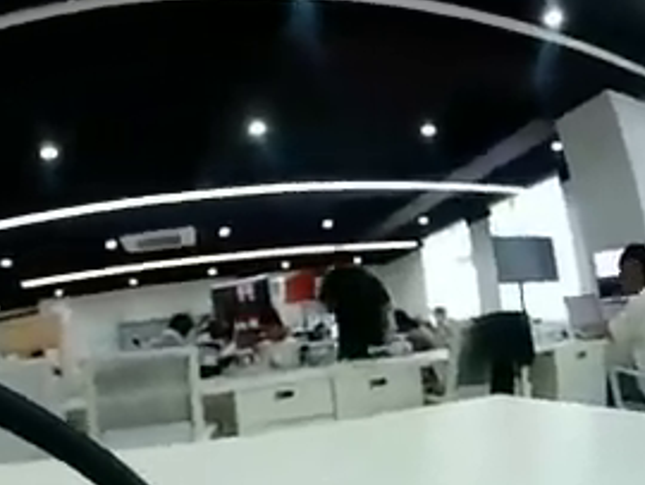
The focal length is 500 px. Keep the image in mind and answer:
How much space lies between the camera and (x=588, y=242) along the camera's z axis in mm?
3908

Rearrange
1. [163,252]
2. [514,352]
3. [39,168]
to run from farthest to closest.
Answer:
[163,252] > [39,168] > [514,352]

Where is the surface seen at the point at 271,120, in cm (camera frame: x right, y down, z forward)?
(-39.9, -105.5, 424.9)

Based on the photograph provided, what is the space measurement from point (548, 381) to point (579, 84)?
281.1cm

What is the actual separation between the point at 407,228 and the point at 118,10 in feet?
13.014

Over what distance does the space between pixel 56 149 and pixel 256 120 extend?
1686mm

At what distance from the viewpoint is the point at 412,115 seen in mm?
4458

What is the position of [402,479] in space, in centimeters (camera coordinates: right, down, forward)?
(6.9, 18.3, 36.9)

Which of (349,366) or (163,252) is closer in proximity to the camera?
(349,366)

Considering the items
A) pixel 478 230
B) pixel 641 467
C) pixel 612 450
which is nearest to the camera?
pixel 641 467

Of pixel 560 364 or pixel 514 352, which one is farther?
pixel 560 364

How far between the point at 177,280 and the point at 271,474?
4.826 metres

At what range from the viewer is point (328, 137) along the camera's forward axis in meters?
4.658

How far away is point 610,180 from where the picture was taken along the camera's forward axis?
361.6 centimetres

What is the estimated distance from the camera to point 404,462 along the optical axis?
0.420 m

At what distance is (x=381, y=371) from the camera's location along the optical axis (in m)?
2.096

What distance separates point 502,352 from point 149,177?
3761 millimetres

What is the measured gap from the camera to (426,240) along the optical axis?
19.758 ft

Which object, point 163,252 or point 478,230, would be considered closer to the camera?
point 163,252

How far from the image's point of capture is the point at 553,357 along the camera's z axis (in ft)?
7.699

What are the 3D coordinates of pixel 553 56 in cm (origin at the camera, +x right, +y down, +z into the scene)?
(184.0, -156.8, 354.4)

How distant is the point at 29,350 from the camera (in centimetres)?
244.1

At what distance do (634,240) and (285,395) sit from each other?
3.050 m
